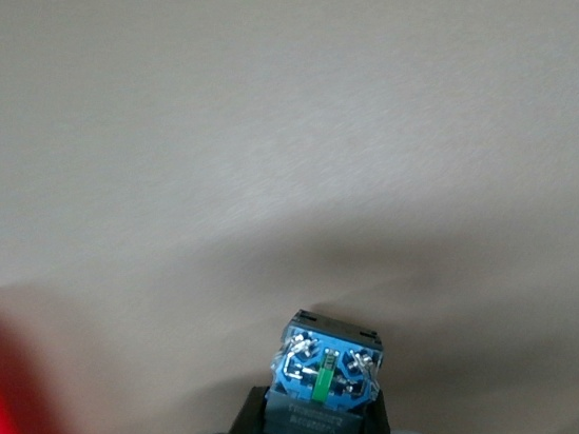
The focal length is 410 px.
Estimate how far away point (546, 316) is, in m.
0.17
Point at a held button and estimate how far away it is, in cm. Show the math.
Location: (326, 380)
Endpoints: (272, 371), (378, 397)
Span in the image = √((378 - 272)² + (397 - 371)²) = 109 px
Physical span ≈ 3.8 cm
Depth = focal length × physical span / span in the image = 410 × 3.8 / 109 = 14.3 cm
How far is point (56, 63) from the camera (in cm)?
16.7
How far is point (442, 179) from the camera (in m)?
0.17
